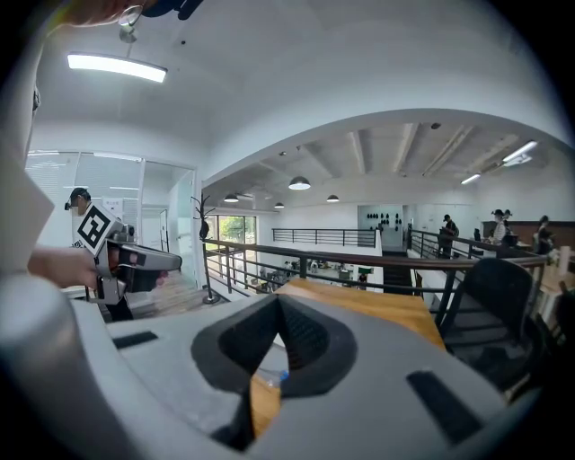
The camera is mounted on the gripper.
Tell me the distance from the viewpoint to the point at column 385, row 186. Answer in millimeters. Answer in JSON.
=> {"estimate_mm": 4770}
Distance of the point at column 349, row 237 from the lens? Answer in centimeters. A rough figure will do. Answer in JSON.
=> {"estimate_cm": 596}
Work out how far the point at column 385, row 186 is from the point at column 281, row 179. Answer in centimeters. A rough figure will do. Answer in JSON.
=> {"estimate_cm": 459}
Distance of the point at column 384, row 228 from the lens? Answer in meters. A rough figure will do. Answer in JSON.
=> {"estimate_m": 5.55}
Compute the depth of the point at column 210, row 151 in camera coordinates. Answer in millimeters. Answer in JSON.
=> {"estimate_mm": 2310}
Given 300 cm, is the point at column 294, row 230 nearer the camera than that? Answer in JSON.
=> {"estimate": false}
